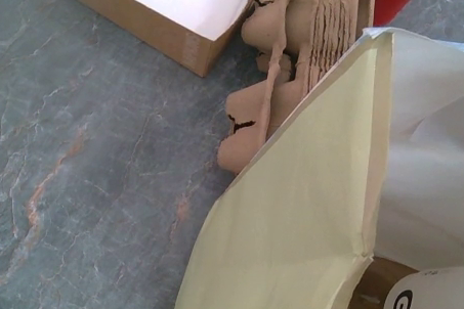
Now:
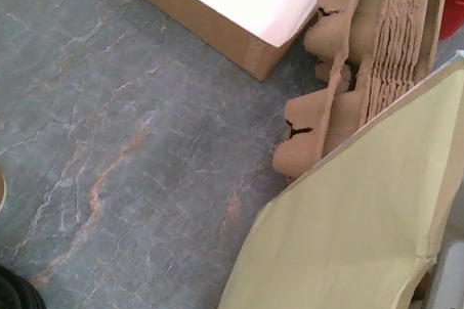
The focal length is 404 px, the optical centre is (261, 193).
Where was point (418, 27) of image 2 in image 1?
[352, 12]
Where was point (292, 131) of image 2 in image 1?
[235, 126]
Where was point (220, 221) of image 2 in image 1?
[170, 224]
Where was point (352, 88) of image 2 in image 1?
[293, 78]
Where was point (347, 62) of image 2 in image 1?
[286, 52]
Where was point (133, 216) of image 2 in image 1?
[77, 227]
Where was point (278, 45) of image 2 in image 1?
[214, 39]
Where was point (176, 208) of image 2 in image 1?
[122, 214]
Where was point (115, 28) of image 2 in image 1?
[41, 30]
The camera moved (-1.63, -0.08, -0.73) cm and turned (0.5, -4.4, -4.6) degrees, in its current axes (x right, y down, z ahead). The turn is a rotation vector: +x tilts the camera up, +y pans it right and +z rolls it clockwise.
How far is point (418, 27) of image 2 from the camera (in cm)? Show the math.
Match in image 1: (352, 12)
Lens distortion: small
With the camera's turn undone = (352, 12) rotated by (-0.5, 4.4, 4.6) degrees = (399, 22)
Disparity in x = 399 - 418 = -19 px
Pixels from centre = 399 - 261 = 138 px
Depth = (focal length · move right - pixels from centre · move ahead) / disparity = (404 · (-1.63) - 138 · (-0.73)) / (-19) = (-658.52 - (-100.74)) / (-19) = -557.78 / (-19) = 29.4 cm
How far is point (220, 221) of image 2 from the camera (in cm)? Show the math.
Match in image 1: (170, 224)
Lens distortion: small
With the camera's turn undone = (170, 224) rotated by (-0.5, 4.4, 4.6) degrees = (200, 221)
Disparity in x = 200 - 220 = -20 px
Pixels from centre = 200 - 261 = -61 px
Depth = (focal length · move right - pixels from centre · move ahead) / disparity = (404 · (-1.63) - (-61) · (-0.73)) / (-20) = (-658.52 - 44.53) / (-20) = -703.05 / (-20) = 35.2 cm
